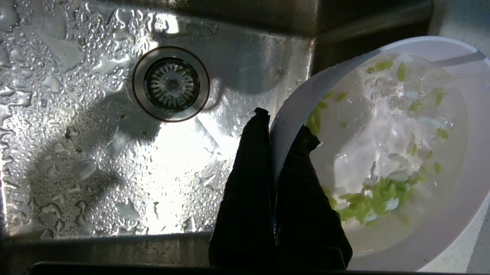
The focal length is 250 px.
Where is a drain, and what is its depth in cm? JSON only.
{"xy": [170, 79], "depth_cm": 40.5}
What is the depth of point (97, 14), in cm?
34.7
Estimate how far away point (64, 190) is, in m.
0.392
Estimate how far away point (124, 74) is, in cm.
37.8
